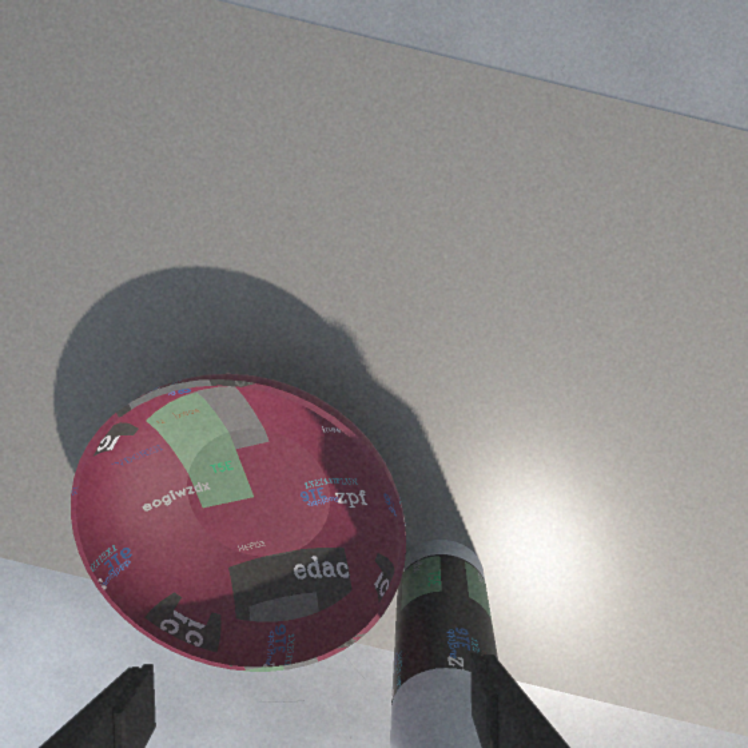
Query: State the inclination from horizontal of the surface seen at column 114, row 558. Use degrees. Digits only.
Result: 67
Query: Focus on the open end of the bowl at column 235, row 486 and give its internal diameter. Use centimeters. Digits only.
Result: 17.7
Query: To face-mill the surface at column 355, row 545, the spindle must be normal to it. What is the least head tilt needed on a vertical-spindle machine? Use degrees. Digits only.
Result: 30
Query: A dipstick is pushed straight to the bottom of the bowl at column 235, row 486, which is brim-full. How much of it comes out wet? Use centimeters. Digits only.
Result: 4.6
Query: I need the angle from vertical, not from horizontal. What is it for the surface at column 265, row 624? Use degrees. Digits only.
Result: 42
